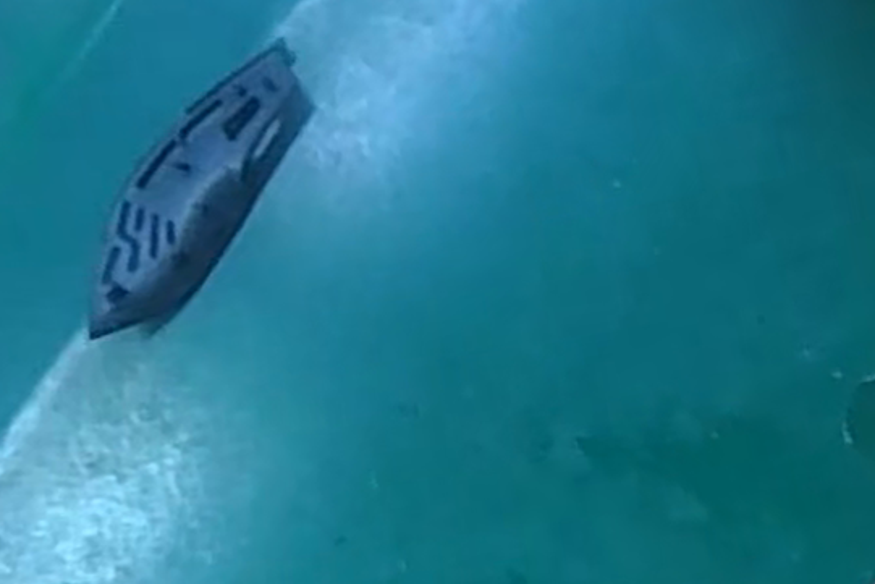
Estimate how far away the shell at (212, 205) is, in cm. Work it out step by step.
Edge pixels: (285, 44), (90, 339)
Real size ≈ 10.9 cm
Size in pixels = √((285 − 90)² + (339 − 44)²) = 354 px
Focal length ≈ 1140 px
Distance = focal length × real size ÷ size in pixels = 1140 × 10.9 ÷ 354 = 35.1 cm
